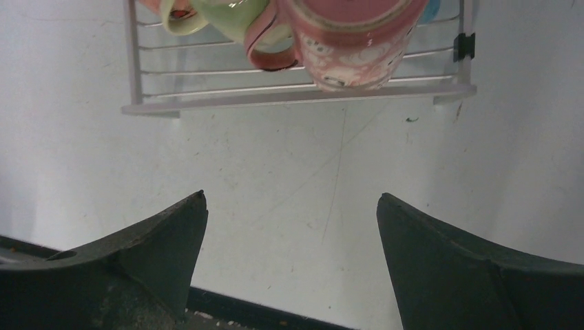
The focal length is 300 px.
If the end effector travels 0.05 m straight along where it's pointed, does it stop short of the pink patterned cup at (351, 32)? Yes.
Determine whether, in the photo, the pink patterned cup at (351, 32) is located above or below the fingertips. Above.
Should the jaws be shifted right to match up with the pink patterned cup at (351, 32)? Yes.
